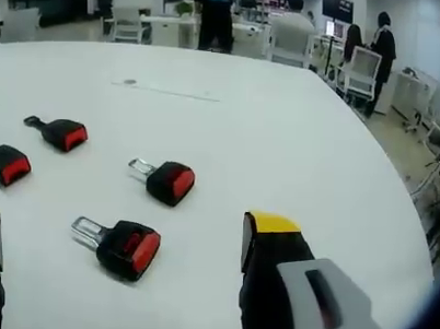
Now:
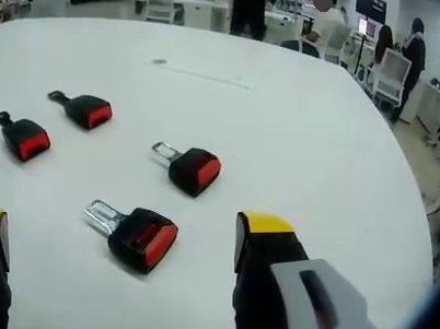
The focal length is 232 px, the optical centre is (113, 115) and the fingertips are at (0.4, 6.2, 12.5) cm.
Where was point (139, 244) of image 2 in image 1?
[126, 253]
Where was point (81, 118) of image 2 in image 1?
[58, 141]
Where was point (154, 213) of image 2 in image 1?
[137, 224]
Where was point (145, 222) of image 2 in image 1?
[129, 232]
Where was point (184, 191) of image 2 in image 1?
[162, 202]
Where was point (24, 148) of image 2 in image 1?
[6, 173]
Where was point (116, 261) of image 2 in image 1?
[105, 271]
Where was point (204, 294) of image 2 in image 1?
[194, 299]
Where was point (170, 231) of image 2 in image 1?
[153, 239]
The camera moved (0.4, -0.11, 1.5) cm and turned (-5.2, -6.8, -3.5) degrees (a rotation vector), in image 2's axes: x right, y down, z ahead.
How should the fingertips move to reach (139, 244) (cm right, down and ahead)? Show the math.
In image 1: (126, 253)
Lens distortion: too large to triangulate
Depth: about 16.4 cm
Right of the camera: about 2.0 cm
Down from the camera: about 10.3 cm
Offset = (right, down, depth) - fingertips = (2.0, 10.3, 16.4) - (0.4, 6.2, 12.5) = (1.6, 4.1, 3.9) cm
If I closed now, would that point be between the fingertips? no
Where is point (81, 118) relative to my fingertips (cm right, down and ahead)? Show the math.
In image 1: (58, 141)
Lens distortion: small
Without the rotation = (58, 141) rotated by (5.2, 6.8, 3.5) degrees = (86, 117)
Parallax in x = 86 - 81 = 5 px, too small to triangulate
Depth: about 35.3 cm
Right of the camera = (x - centre x) * depth / focal length = (81 - 113) * 35.3 / 232 = -4.9 cm
Down from the camera = (y - centre y) * depth / focal length = (118 - 115) * 35.3 / 232 = 0.5 cm
Offset = (right, down, depth) - fingertips = (-4.9, 0.5, 35.3) - (0.4, 6.2, 12.5) = (-5.3, -5.7, 22.8) cm
If I closed now, would that point be between the fingertips? no
